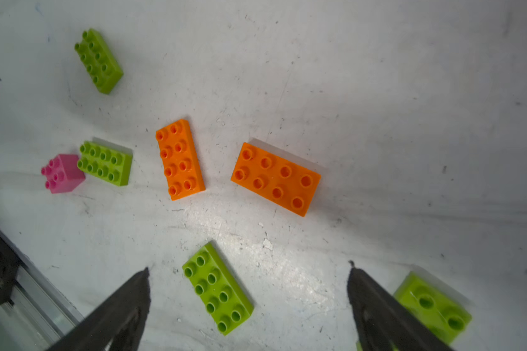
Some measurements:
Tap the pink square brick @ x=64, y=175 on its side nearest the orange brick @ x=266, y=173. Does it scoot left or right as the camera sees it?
left

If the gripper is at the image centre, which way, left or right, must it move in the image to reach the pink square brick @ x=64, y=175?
left

